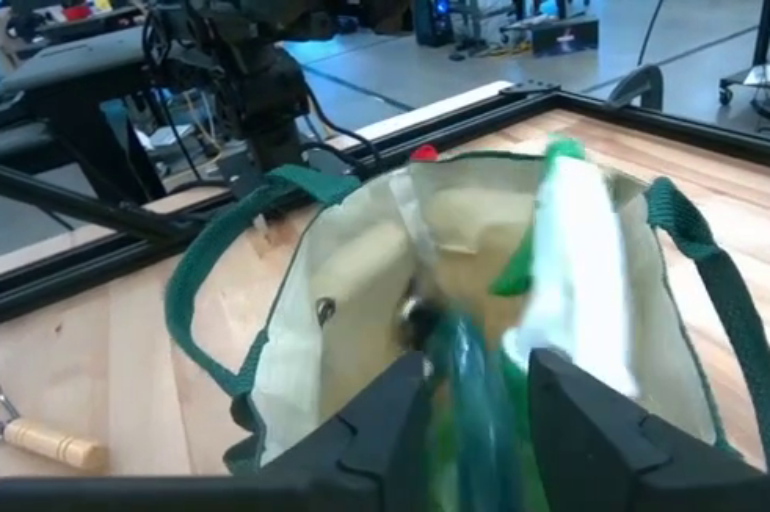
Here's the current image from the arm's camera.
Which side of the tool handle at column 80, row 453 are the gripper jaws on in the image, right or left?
right

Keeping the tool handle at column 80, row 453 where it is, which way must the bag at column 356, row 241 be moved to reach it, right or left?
left

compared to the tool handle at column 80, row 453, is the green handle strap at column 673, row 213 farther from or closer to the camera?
closer

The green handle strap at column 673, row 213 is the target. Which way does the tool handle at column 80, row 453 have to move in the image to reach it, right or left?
right

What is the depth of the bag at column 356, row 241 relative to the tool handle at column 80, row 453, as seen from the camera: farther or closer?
closer

